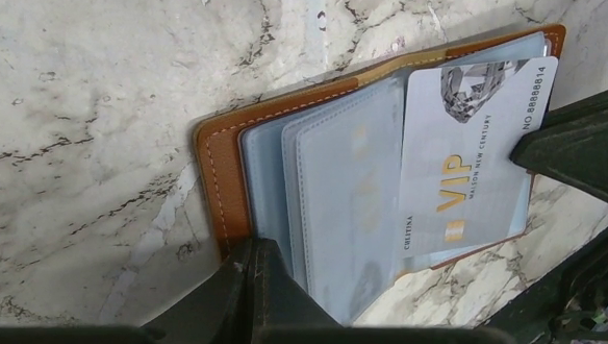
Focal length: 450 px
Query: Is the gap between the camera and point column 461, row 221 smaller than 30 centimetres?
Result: Yes
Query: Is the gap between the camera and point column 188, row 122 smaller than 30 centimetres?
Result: Yes
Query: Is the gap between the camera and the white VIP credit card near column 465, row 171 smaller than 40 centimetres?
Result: Yes
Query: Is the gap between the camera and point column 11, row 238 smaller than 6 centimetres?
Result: No
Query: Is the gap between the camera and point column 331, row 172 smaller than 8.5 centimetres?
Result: No
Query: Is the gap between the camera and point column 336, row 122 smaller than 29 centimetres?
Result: Yes
